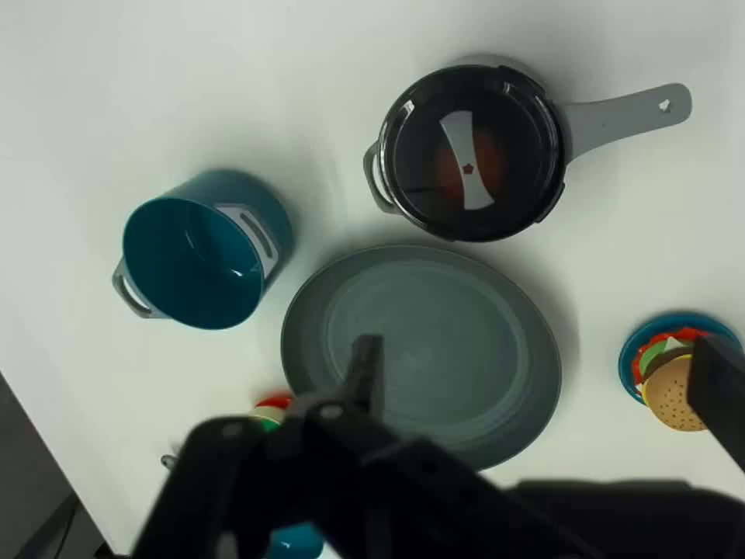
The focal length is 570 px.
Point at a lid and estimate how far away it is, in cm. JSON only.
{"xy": [472, 152], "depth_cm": 33.7}
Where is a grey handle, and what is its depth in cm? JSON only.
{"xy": [606, 121], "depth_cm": 33.8}
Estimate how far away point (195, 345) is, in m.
0.588
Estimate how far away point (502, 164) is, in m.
0.348
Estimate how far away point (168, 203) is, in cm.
46.1
